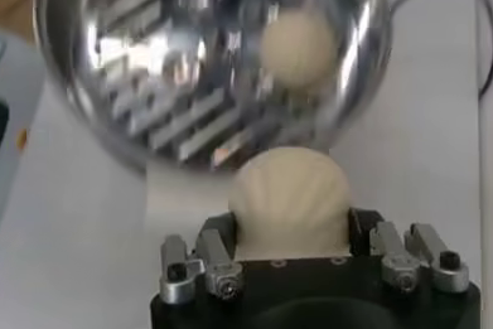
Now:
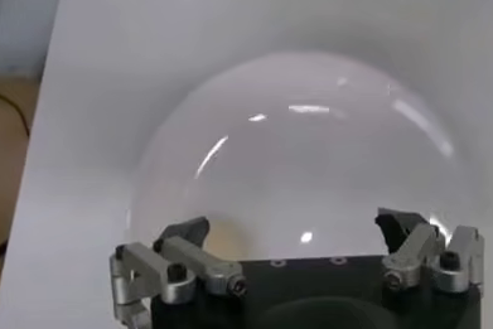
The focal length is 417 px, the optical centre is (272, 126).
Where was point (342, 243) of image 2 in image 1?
out of view
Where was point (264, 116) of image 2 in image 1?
out of view
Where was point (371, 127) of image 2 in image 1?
out of view
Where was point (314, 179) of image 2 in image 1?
out of view
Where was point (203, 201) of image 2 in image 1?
out of view
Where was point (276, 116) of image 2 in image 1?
out of view
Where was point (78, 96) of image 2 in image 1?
out of view
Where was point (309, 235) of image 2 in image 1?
out of view
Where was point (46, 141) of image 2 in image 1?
out of view
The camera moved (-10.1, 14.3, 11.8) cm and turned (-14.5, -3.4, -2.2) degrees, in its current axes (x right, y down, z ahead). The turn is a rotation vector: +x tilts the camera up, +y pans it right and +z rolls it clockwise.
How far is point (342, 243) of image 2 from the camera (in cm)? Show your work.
Match in image 1: out of view, so can't triangulate
Depth ~ 39.8 cm
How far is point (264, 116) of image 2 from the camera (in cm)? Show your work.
Match in image 1: out of view, so can't triangulate
Depth ~ 39.0 cm
